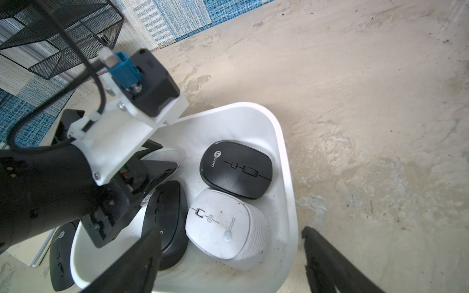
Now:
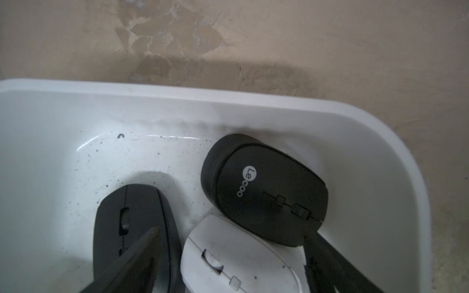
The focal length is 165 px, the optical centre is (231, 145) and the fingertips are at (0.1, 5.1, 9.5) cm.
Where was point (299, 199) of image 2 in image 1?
[247, 164]
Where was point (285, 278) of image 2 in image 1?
[239, 209]
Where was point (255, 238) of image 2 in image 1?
[225, 194]
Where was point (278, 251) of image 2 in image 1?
[238, 198]
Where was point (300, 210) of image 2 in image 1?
[248, 169]
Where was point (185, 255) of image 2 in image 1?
[188, 217]
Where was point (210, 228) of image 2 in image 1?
[201, 196]
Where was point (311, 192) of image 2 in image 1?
[255, 160]
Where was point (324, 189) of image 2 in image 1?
[268, 159]
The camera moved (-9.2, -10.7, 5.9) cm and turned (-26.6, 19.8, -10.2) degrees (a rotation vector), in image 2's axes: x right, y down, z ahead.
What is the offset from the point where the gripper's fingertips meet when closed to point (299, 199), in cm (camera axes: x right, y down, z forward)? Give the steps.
Same point in image 1: (247, 164)
Lens distortion: small
Without the rotation = (247, 164) rotated by (26.6, -19.8, 10.2) degrees = (191, 81)
Parallax in y = 81 − 199 = -118 px
Pixels from centre = 81 − 145 = -64 px
Depth = (focal length × move down − pixels from centre × move ahead) ÷ parallax = (165 × (-10.7) − (-64) × 5.9) ÷ (-118) = (-1765.5 − (-377.6)) ÷ (-118) = -1387.9 ÷ (-118) = 11.8 cm
Right of the camera ≈ 4.8 cm
Down from the camera ≈ 3.7 cm
Offset = (right, down, depth) − fingertips = (4.8, 3.7, 11.8) − (0.1, 5.1, 9.5) = (4.7, -1.4, 2.3) cm
If I closed now, would that point be between the fingertips? no
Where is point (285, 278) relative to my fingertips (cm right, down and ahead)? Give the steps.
Same point in image 1: (239, 209)
Lens distortion: small
Without the rotation = (239, 209) rotated by (26.6, -19.8, 10.2) degrees = (176, 125)
Parallax in y = 125 − 278 = -153 px
Pixels from centre = 125 − 145 = -20 px
Depth = (focal length × move down − pixels from centre × move ahead) ÷ parallax = (165 × (-10.7) − (-20) × 5.9) ÷ (-153) = (-1765.5 − (-118)) ÷ (-153) = -1647.5 ÷ (-153) = 10.8 cm
Right of the camera ≈ 3.5 cm
Down from the camera ≈ 8.2 cm
Offset = (right, down, depth) − fingertips = (3.5, 8.2, 10.8) − (0.1, 5.1, 9.5) = (3.4, 3.1, 1.3) cm
If I closed now, would that point be between the fingertips? no
